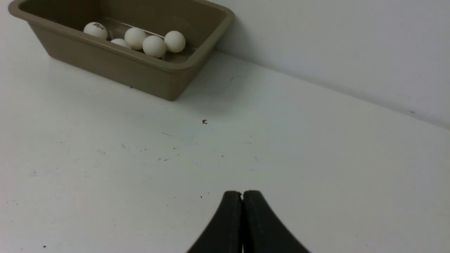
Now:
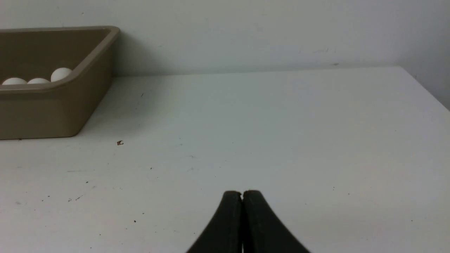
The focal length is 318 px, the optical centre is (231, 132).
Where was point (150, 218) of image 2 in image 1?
[212, 199]
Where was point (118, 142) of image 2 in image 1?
[203, 121]
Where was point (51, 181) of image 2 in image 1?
[149, 136]
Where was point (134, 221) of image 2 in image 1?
[200, 196]
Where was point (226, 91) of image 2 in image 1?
[302, 103]
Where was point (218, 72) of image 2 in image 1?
[302, 78]
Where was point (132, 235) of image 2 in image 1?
[197, 207]
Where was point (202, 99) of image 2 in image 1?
[280, 104]
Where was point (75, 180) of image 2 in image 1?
[166, 143]
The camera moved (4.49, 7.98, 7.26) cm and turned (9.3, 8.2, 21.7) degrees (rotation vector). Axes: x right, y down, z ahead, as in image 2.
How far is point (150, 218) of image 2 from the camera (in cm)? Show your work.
Same point in image 1: (212, 199)
Lens distortion: small
With the camera's turn undone = (212, 199) rotated by (-9.3, -8.2, -21.7) degrees = (203, 267)
Disparity in x = 203 - 150 = 53 px
Pixels from centre = 203 - 231 = -28 px
Depth = (focal length × move right - pixels from centre × move ahead) / disparity = (318 × 4.49 - (-28) × 7.26) / 53 = (1427.82 - (-203.28)) / 53 = 1631.1 / 53 = 30.8 cm
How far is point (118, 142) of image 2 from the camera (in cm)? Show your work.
Same point in image 1: (203, 121)
Lens distortion: small
With the camera's turn undone = (203, 121) rotated by (-9.3, -8.2, -21.7) degrees = (164, 192)
Disparity in y = 192 - 142 = 50 px
Pixels from centre = 192 - 132 = 60 px
Depth = (focal length × move down - pixels from centre × move ahead) / disparity = (318 × 7.98 - 60 × 7.26) / 50 = (2537.64 - 435.6) / 50 = 2102.04 / 50 = 42.0 cm
